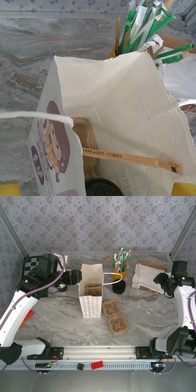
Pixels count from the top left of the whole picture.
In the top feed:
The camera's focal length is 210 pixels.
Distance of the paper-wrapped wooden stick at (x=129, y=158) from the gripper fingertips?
175mm
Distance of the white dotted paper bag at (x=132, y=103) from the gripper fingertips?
194mm
